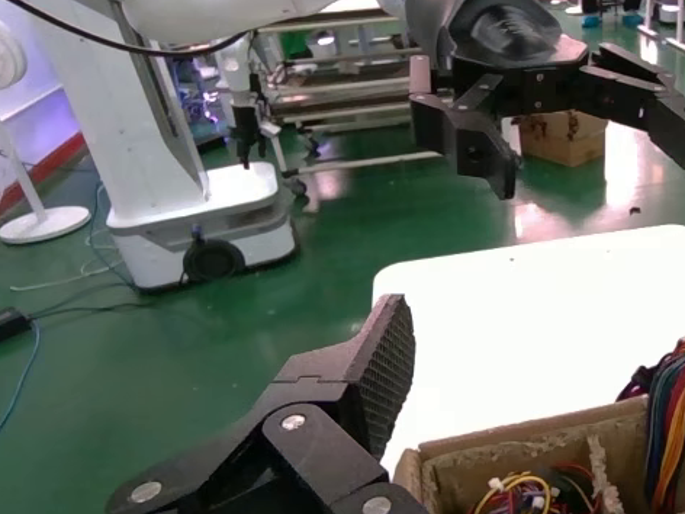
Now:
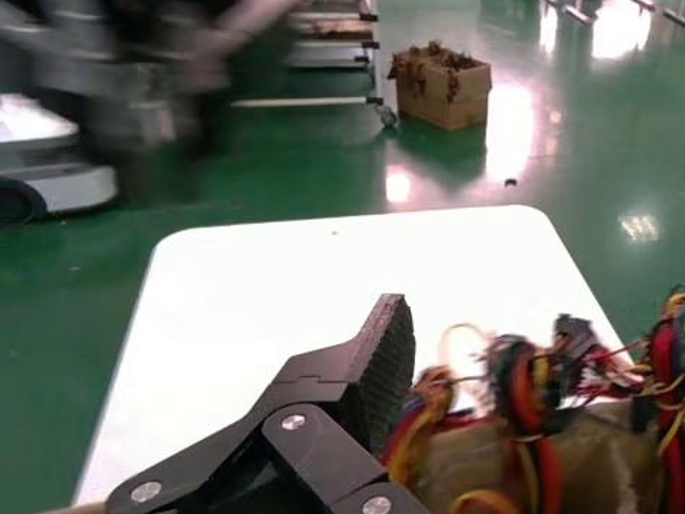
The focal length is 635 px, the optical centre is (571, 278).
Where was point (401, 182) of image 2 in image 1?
[531, 218]
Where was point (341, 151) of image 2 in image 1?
[476, 194]
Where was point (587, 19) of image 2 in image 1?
out of view
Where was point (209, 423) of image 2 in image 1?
[446, 417]
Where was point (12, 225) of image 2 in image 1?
[220, 279]
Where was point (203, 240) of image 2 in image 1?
[409, 273]
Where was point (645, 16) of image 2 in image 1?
out of view
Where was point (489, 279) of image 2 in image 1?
[655, 291]
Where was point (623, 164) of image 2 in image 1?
out of view
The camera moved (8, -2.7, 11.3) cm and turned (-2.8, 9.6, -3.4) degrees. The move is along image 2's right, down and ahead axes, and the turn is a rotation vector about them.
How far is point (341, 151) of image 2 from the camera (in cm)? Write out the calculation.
Same point in image 1: (476, 194)
Lens distortion: small
Without the rotation = (476, 194) rotated by (2.8, -9.6, 3.4) degrees = (369, 149)
Shift in x = 369 - 341 = 28 px
Pixels from centre = 369 - 571 = -202 px
Depth = (focal length × move right - pixels from centre × move ahead) / shift = (635 × 8 - (-202) × 11.3) / 28 = (5080 - (-2282.6)) / 28 = 7362.6 / 28 = 262.9 cm
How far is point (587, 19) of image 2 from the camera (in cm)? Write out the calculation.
Same point in image 1: out of view, so can't triangulate
Depth ≈ 479.6 cm
